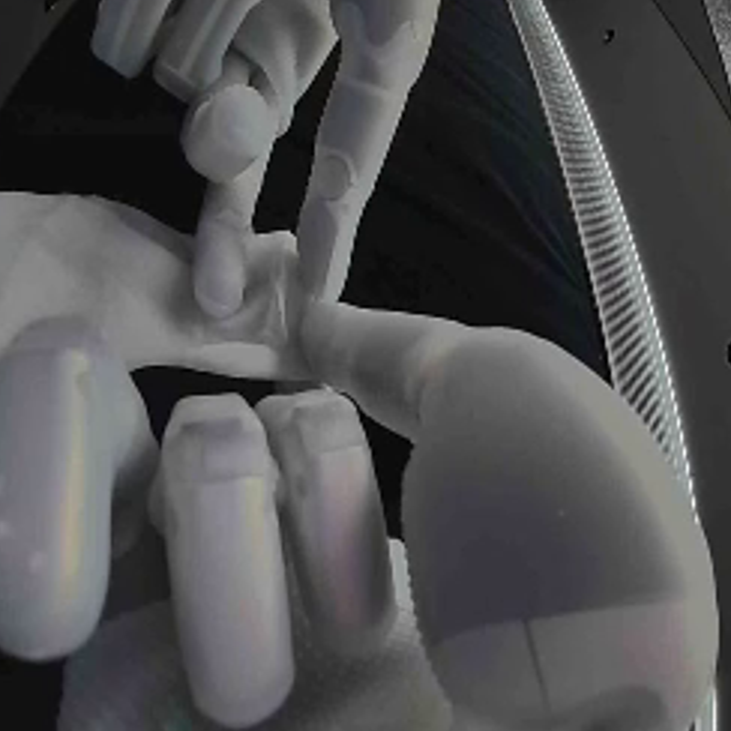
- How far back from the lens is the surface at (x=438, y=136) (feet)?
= 3.8
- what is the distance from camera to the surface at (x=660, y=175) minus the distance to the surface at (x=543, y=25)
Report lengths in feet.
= -2.0
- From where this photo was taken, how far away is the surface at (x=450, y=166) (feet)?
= 3.8
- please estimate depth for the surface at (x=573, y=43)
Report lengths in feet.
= 5.5
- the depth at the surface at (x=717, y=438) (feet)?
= 3.2
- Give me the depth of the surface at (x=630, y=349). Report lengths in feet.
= 4.2
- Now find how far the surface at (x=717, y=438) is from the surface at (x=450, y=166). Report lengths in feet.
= 3.7
